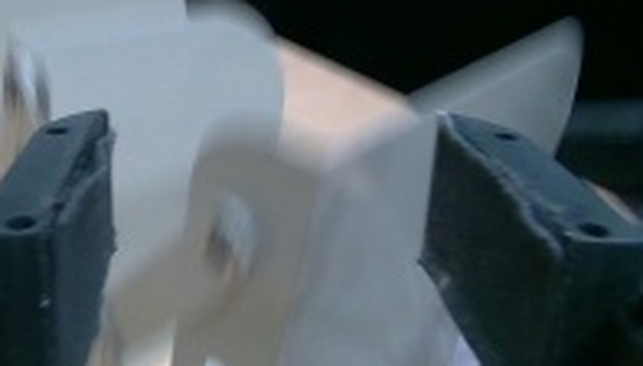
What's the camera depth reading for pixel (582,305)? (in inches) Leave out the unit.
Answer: 3.0
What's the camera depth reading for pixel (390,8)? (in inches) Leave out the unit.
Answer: 57.5
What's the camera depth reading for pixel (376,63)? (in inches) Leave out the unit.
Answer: 59.8
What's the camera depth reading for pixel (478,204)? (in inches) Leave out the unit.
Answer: 3.6
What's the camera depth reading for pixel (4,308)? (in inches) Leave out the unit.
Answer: 2.8
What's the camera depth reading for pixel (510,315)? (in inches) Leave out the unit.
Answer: 3.3
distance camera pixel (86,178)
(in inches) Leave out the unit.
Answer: 3.4
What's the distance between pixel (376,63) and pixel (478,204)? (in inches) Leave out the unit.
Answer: 57.1
